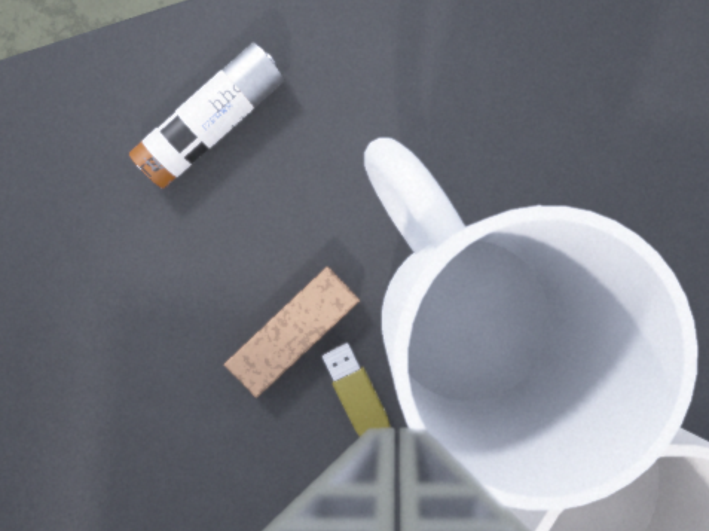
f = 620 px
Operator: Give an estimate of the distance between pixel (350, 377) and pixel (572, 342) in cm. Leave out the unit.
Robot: 8.9
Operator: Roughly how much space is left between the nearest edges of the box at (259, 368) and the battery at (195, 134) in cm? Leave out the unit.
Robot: 6.6
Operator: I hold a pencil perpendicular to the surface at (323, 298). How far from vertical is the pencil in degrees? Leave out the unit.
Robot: 0
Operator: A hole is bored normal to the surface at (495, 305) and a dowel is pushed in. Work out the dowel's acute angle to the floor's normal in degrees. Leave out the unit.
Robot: 0
